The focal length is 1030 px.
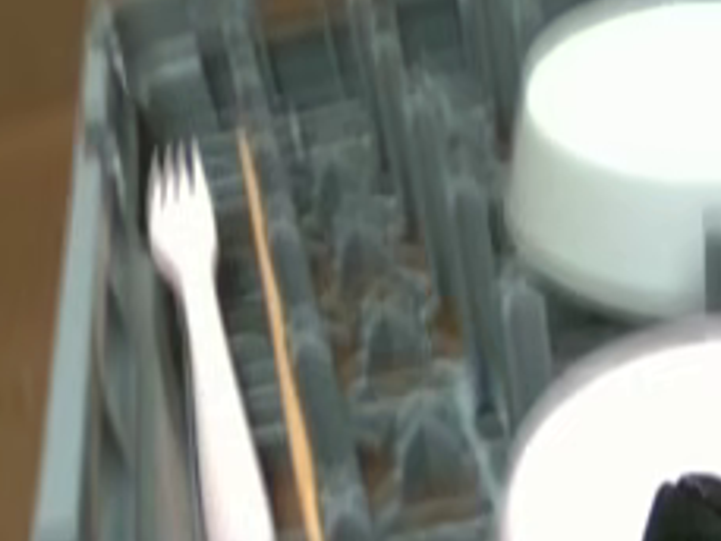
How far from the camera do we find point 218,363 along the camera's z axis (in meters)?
0.341

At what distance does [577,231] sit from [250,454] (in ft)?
0.392

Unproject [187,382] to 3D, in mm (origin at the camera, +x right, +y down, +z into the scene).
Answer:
(-60, 38, 348)

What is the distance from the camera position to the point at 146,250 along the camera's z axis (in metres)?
0.358

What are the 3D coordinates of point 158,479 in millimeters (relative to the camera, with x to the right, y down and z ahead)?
(-56, 58, 284)

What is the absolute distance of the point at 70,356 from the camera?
0.250 m

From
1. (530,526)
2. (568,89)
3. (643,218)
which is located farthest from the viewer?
(568,89)

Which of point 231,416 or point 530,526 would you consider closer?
point 530,526

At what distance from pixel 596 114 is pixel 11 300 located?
0.274m

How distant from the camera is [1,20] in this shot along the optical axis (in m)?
0.579

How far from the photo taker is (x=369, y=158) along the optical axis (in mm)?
469

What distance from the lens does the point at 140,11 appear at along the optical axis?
1.501 feet

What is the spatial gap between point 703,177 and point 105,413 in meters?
0.168

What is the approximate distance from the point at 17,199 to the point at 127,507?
0.326 metres

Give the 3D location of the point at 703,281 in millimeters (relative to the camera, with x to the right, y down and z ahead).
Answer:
(89, 2, 296)

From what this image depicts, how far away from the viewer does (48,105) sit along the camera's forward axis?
0.616 m

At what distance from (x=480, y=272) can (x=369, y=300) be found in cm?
8.1

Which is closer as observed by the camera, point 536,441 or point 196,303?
point 536,441

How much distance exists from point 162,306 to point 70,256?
6.8 cm

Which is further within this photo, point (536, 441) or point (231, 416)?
point (231, 416)

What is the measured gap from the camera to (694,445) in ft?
0.682

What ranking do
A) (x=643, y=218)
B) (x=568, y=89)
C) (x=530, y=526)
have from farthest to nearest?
(x=568, y=89), (x=643, y=218), (x=530, y=526)

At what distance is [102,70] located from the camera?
38.9 centimetres
